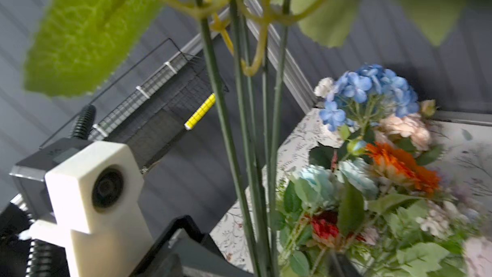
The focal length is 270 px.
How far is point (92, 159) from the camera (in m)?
0.12
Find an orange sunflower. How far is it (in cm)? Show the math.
Location: (397, 165)
Endpoints: (394, 182), (409, 153)
Apparent size = √((409 - 394)² + (182 - 153)²) = 33 px
Real size ≈ 4.5 cm
Depth = focal length · real size / apparent size = 270 · 4.5 / 33 = 36.8 cm
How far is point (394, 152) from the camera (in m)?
0.38
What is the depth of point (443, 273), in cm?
33.0
